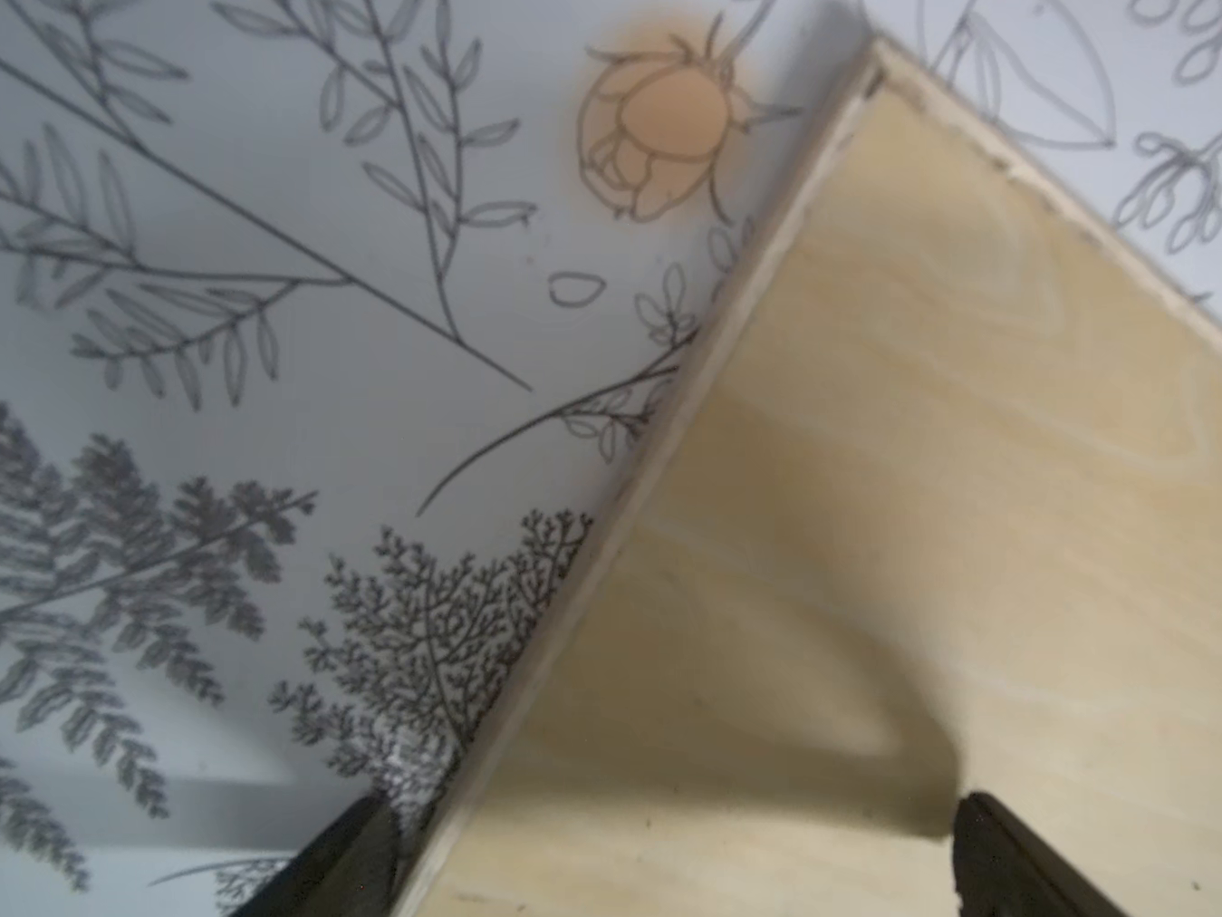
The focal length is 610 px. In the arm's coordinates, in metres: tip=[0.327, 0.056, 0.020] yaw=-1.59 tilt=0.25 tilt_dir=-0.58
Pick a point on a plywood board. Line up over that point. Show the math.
Plywood board: pixel (987, 540)
Going straight down, the gripper lands at: (666, 808)
Gap right in the image ≈ 0.049 m
Gap up in the image ≈ 0.041 m
Image right, in the arm's axes = (cos(yaw), sin(yaw)) = (cos(-1.59), sin(-1.59)) = (-0.019, -1.000)
Image up, in the arm's axes = (-sin(yaw), cos(yaw)) = (1.000, -0.019)
Move = gap right * image right + gap up * image up = 0.049 * (-0.019, -1.000) + 0.041 * (1.000, -0.019) = (0.040, -0.050) m
Target = tip + move = (0.327, 0.056) + (0.040, -0.050) = (0.367, 0.006) m
Length of the move = sqrt(0.040^2 + (-0.050)^2) = 0.064 m
Lined up already (within 0.02 m)? 0.064 >= 0.02, so no
